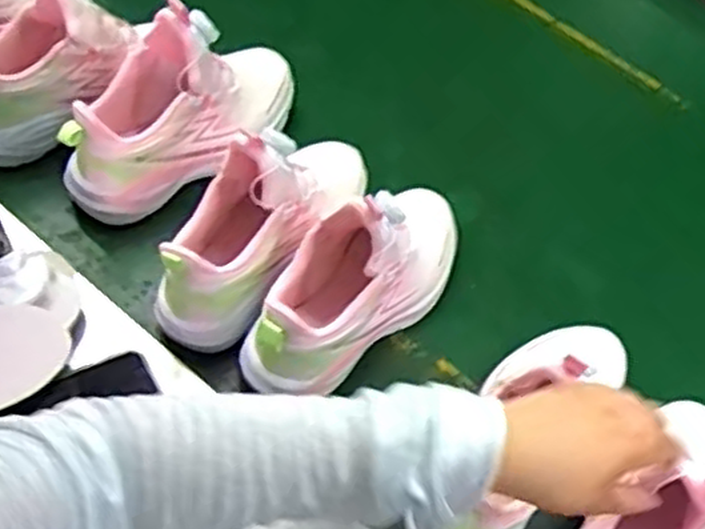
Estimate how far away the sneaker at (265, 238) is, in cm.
68.6
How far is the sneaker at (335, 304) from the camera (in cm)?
66.8
